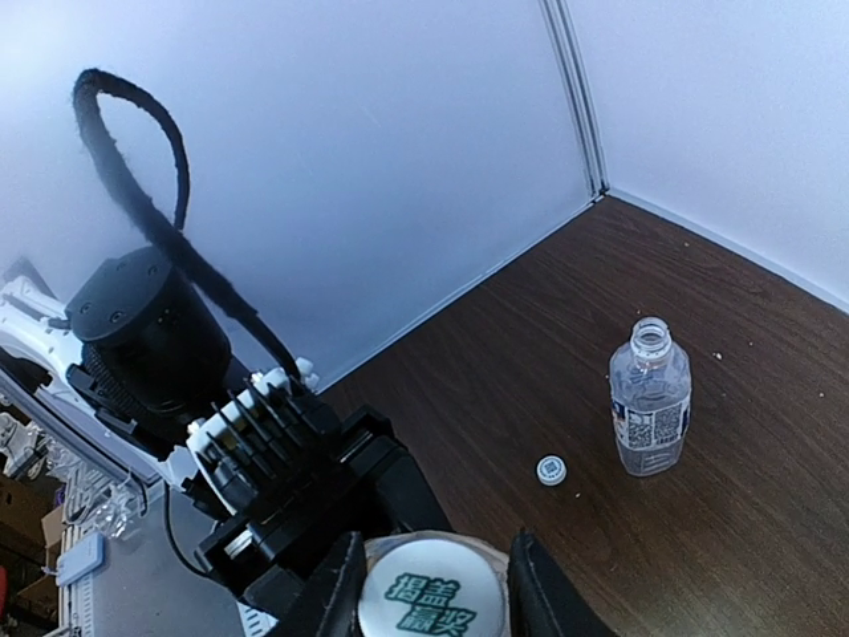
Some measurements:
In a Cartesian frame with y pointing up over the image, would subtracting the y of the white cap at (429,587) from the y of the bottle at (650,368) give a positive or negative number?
positive

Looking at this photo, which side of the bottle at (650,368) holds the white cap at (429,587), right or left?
left

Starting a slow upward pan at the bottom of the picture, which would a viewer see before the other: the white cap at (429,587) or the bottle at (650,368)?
the white cap

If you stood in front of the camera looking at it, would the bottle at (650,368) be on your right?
no

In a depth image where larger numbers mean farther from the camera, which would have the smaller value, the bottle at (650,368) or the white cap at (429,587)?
the white cap

